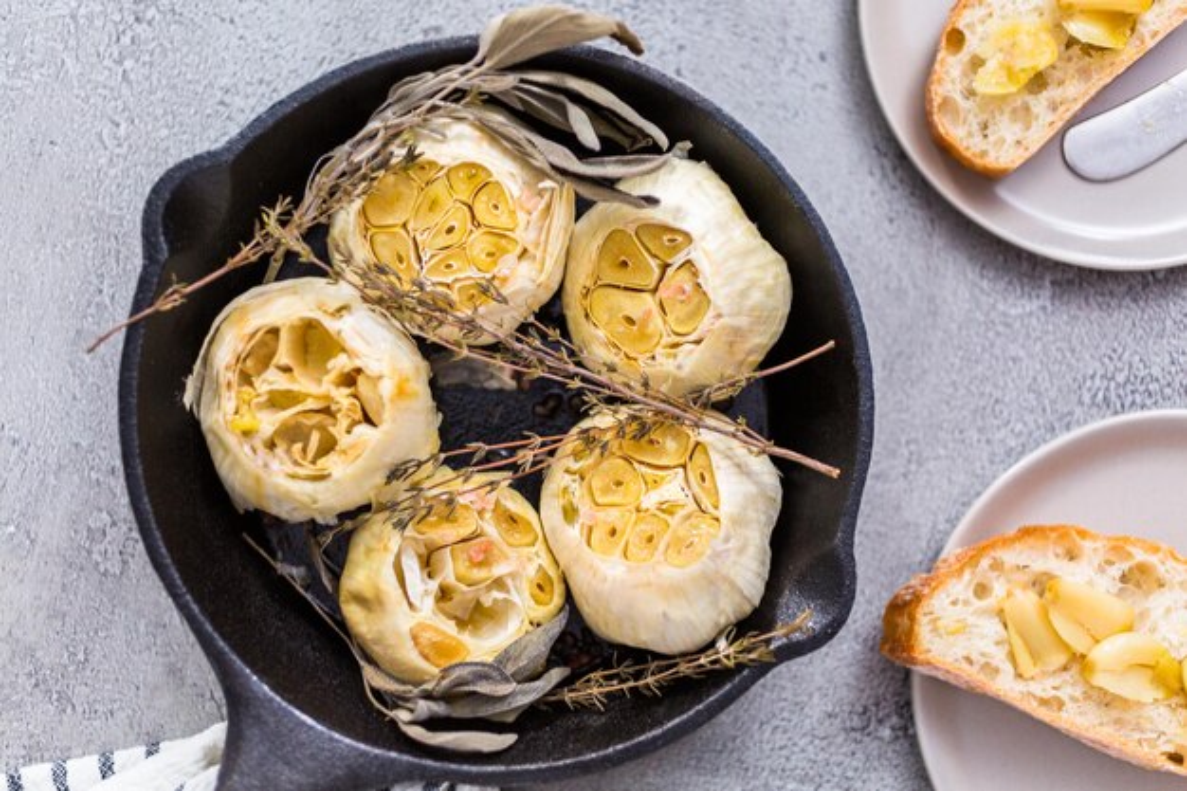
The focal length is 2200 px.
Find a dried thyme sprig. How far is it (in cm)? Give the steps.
Position in the image: (554, 359)
Edge pixels: (338, 272), (839, 473)
Span in pixels = √((839 − 338)² + (473 − 272)²) = 540 px
Actual span ≈ 13.1 cm
Depth = focal length × actual span / span in pixels = 2200 × 13.1 / 540 = 53.4 cm
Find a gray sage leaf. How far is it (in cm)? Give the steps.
Position in the image: (488, 702)
Edge pixels: (410, 717), (567, 674)
Span in pixels = √((567 − 410)² + (717 − 674)²) = 163 px
Actual span ≈ 4.0 cm
Depth = focal length × actual span / span in pixels = 2200 × 4.0 / 163 = 54.0 cm
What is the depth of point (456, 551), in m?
0.545
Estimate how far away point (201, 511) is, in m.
0.554
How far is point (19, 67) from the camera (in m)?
0.599
